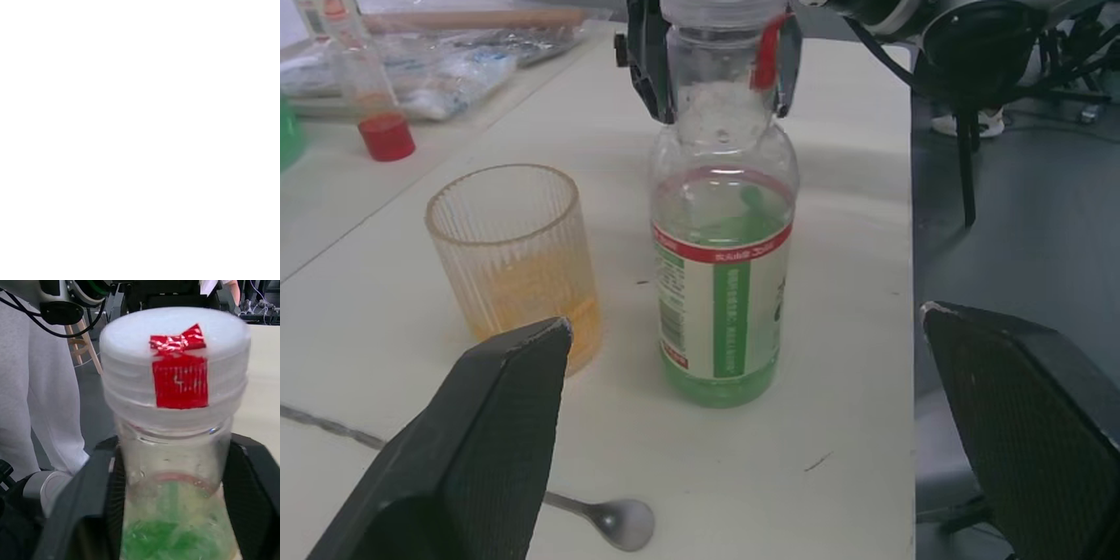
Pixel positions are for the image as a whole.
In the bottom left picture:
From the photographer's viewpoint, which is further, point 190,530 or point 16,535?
point 16,535

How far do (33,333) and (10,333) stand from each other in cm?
9.0

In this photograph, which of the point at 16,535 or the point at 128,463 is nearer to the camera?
the point at 128,463

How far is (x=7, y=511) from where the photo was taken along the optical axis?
344 millimetres

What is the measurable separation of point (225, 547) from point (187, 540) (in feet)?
0.054

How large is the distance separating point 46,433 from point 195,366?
940 millimetres

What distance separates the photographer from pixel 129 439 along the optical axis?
7.5 cm

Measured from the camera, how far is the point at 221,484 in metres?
0.087

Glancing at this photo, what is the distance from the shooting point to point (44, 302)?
1.005ft

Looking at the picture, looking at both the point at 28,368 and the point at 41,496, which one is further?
the point at 28,368

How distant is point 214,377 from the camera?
0.198 feet

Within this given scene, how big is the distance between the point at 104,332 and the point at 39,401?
32.44 inches

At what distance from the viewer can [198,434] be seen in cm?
6.8

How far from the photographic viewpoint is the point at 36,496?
38.9 centimetres

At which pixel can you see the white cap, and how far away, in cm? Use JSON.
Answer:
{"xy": [174, 360], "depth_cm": 5.8}

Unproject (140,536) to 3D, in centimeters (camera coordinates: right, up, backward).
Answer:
(0.0, -4.5, -9.7)

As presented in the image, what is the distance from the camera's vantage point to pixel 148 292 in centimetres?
21.1

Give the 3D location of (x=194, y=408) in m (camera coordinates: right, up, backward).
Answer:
(0.013, 0.003, -0.061)
